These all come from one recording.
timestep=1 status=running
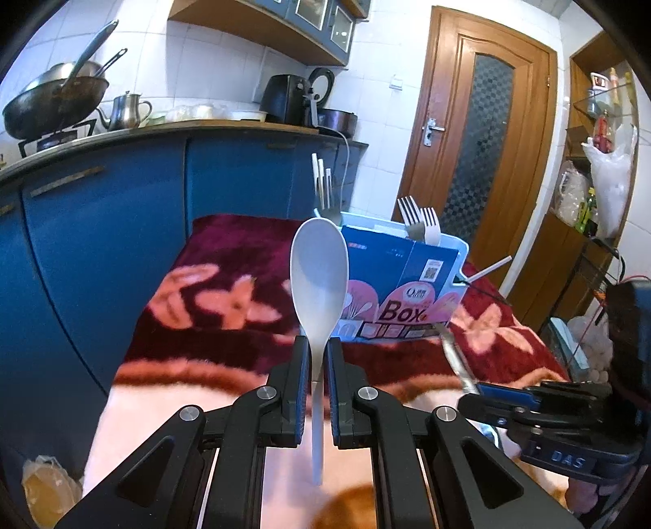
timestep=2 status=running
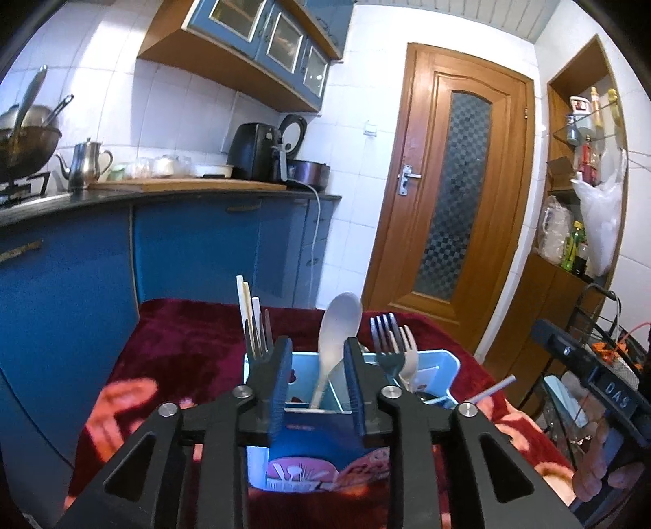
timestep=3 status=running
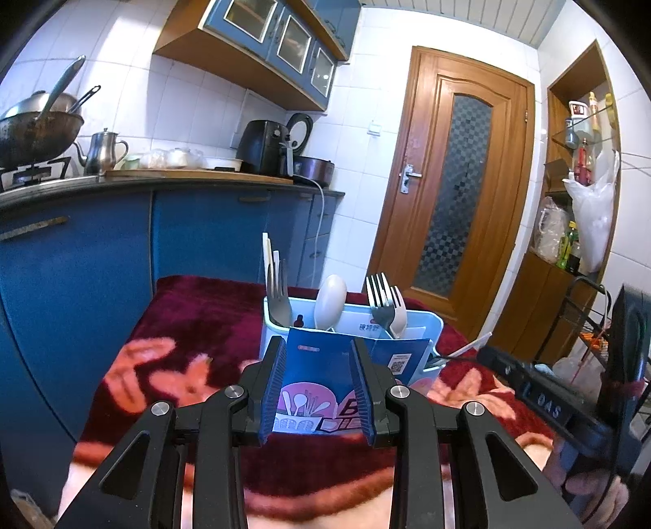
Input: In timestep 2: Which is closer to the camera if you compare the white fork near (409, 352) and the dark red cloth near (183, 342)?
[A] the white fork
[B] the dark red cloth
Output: [A] the white fork
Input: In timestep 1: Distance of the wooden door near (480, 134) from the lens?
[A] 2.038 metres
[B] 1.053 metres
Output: [B] 1.053 metres
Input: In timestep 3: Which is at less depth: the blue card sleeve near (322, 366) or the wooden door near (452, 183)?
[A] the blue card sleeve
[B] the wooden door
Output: [A] the blue card sleeve
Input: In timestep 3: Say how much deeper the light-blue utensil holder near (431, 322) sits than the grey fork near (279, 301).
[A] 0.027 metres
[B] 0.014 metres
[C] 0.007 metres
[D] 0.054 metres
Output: [D] 0.054 metres
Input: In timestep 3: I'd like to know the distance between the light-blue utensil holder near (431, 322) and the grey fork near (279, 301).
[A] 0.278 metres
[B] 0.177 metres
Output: [B] 0.177 metres
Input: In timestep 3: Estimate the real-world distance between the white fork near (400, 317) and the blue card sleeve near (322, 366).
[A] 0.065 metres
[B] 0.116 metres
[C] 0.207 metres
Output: [B] 0.116 metres
